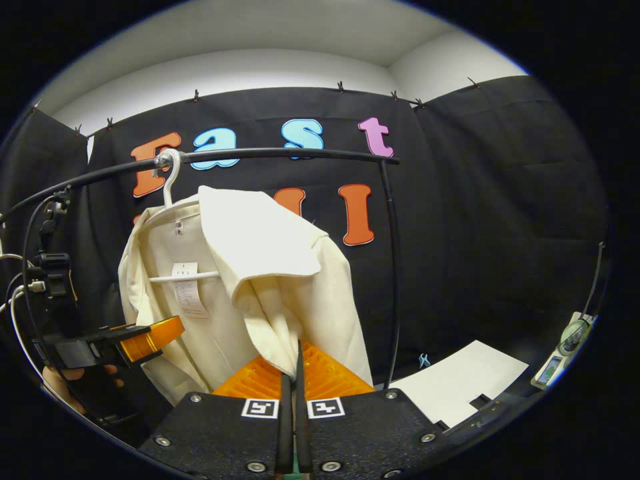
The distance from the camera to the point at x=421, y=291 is 45.2 in.
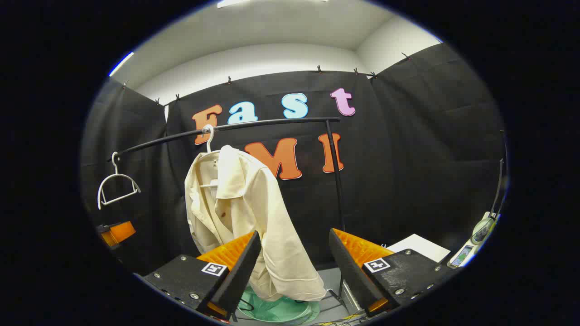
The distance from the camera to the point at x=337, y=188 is 21.3 in.
